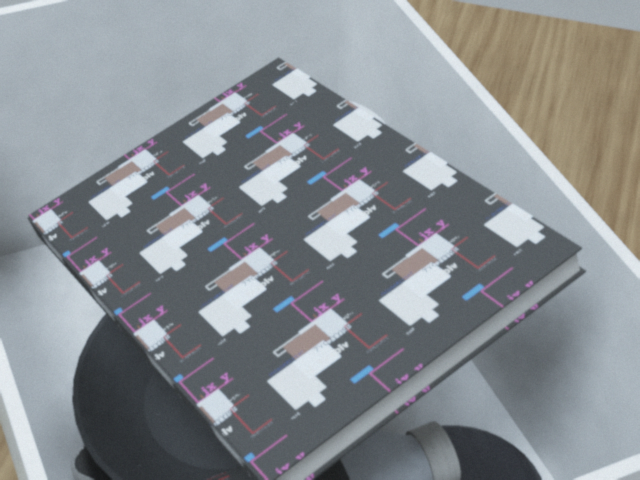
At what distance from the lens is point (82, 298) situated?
0.712 metres

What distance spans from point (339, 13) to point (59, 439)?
11.70 inches

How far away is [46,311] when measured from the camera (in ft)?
2.310

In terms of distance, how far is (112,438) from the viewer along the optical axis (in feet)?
2.000

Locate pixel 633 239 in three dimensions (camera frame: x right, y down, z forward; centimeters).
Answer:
(19.8, 0.0, 75.9)

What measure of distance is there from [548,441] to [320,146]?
0.642 ft

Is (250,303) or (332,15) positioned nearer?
(250,303)

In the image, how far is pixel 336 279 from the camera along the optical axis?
49.5 centimetres

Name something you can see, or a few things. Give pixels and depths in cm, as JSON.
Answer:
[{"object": "book", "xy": [300, 267], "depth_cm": 50.7}]

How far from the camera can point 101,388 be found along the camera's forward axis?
24.75 inches

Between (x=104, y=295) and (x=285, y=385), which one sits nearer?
(x=285, y=385)

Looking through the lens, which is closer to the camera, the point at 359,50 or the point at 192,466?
the point at 192,466

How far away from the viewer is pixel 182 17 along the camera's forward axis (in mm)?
678

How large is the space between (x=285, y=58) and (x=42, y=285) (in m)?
0.200

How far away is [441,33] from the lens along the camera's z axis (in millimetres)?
923

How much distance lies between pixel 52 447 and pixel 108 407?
40 mm

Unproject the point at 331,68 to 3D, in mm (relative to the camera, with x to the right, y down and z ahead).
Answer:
(7, -107, 748)

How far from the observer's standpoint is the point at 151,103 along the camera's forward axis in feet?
2.323
